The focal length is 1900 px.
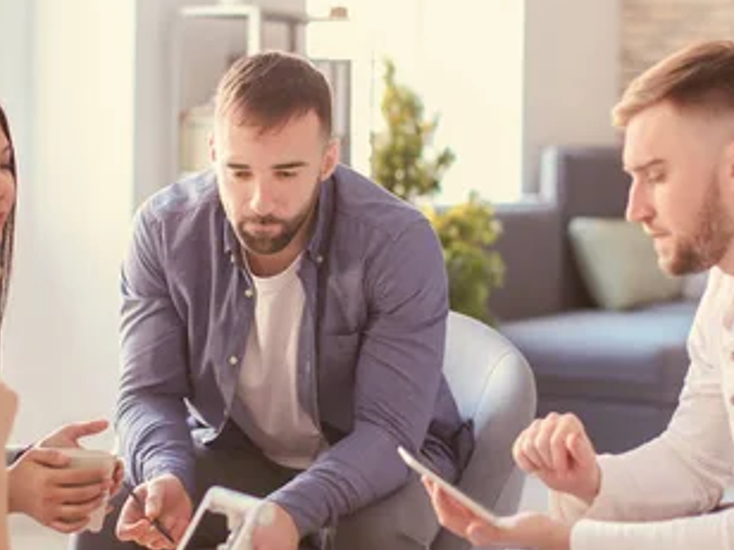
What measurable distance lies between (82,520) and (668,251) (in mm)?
841

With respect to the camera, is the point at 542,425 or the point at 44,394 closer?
the point at 542,425

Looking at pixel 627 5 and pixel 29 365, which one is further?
pixel 627 5

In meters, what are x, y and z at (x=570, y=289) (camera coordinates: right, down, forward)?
(0.85, 0.06, 7.97)

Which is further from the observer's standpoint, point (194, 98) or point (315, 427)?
point (194, 98)

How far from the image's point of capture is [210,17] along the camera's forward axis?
5.96m

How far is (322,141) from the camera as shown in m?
3.11

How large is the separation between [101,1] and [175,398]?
2.64 m

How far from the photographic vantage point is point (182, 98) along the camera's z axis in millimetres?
5784

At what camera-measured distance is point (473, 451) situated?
130 inches

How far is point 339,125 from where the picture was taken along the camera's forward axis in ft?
20.2

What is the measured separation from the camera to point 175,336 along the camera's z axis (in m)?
3.30

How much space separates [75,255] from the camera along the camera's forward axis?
5.77m

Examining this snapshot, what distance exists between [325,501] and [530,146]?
5.68 metres

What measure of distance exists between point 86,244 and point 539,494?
76.2 inches

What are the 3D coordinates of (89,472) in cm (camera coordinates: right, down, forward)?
(-36, 26, 244)

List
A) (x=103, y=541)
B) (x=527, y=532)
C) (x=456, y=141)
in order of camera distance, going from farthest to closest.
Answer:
(x=456, y=141)
(x=103, y=541)
(x=527, y=532)

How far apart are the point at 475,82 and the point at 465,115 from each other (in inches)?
6.1

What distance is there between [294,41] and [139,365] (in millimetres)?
3065

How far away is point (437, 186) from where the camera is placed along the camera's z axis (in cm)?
683

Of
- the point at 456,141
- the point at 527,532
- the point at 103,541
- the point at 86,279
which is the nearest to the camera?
the point at 527,532

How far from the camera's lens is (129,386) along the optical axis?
328cm

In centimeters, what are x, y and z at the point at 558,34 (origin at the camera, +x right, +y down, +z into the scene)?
(88, -110, 875)
